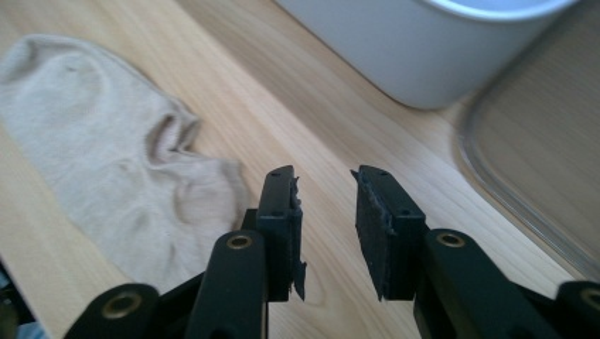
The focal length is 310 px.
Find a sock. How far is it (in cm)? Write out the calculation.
Pixel: (120, 161)
Opposite edges: (59, 204), (171, 98)
Apparent size = sqrt((171 - 59)^2 + (204 - 98)^2) = 154 px
True size ≈ 8.9 cm
Depth = focal length * true size / apparent size = 310 * 8.9 / 154 = 17.9 cm
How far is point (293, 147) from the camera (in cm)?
17.3
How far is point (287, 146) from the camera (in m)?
0.174
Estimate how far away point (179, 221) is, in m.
0.168
